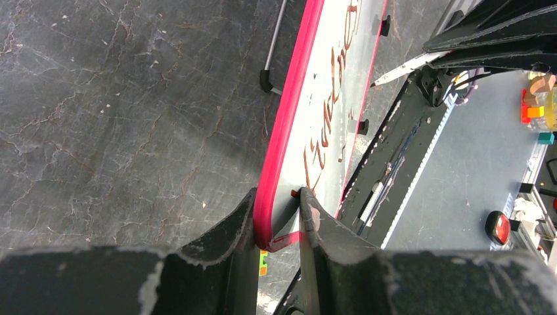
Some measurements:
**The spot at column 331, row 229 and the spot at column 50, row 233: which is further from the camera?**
the spot at column 50, row 233

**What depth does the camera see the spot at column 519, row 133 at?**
726 mm

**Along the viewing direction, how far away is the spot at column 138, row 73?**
267 mm

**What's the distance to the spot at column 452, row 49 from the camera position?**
228 mm

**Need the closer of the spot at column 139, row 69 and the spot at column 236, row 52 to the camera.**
the spot at column 139, row 69

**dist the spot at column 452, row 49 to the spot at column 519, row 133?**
687 mm

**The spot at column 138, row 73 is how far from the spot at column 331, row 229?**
254 mm

